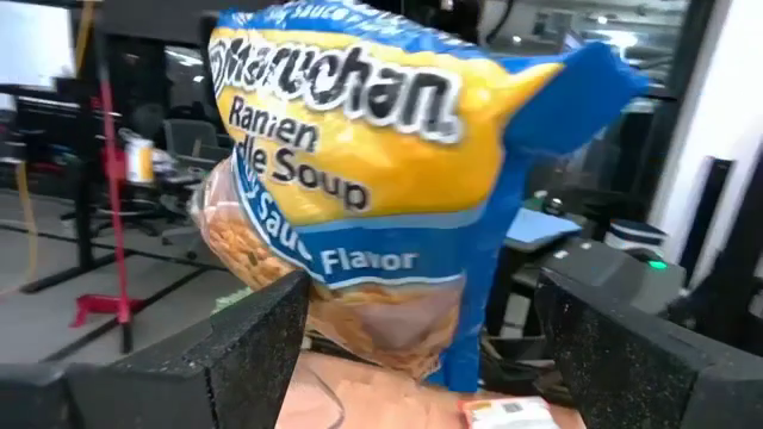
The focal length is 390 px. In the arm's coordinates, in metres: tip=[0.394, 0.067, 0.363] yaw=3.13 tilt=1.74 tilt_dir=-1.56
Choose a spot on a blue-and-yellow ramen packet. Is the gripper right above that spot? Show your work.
Blue-and-yellow ramen packet: at (390, 125)
Where the gripper would land: (412, 331)
Gap right in the image: about -0.015 m
Gap up in the image: about -0.011 m (as if seen from straight overhead; perspective puts the point's pixel above the landing spot)
Image right, in the arm's axes = (cos(yaw), sin(yaw)) = (cos(3.13), sin(3.13)) = (-1.000, 0.012)
Image up, in the arm's axes = (-sin(yaw), cos(yaw)) = (-0.012, -1.000)
Move = gap right * image right + gap up * image up = -0.015 * (-1.000, 0.012) + (-0.011) * (-0.012, -1.000) = (0.015, 0.011) m
New position = tip + move = (0.394, 0.067) + (0.015, 0.011) = (0.409, 0.078) m
Distance to move = sqrt(0.015^2 + 0.011^2) = 0.019 m
Lined up (within 0.02 m)? 0.019 < 0.02, so yes
